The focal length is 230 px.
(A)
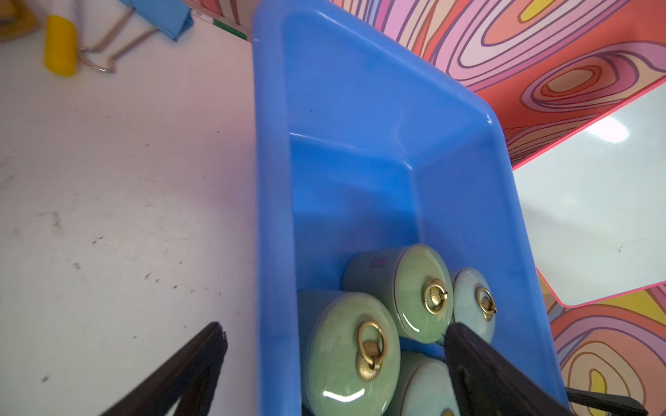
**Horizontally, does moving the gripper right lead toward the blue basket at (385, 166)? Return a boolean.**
True

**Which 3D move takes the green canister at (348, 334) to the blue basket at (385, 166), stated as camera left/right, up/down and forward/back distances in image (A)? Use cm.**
6.6 cm to the right, 13.0 cm up, 19.4 cm forward.

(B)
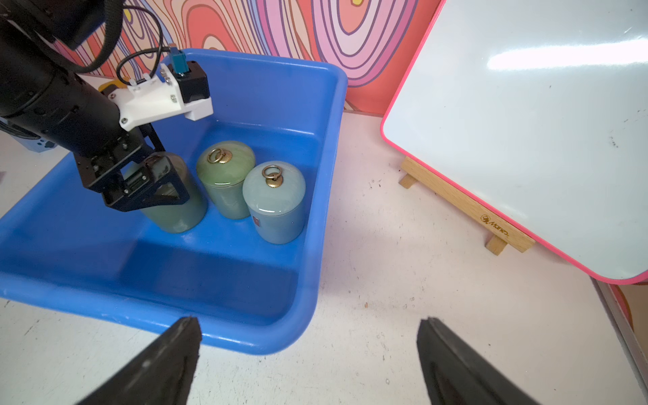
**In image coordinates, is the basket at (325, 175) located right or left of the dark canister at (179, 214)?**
Right.

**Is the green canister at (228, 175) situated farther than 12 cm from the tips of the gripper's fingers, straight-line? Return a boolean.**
True

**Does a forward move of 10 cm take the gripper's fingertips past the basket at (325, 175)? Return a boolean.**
False

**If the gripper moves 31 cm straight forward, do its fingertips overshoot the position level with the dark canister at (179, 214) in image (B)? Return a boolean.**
True

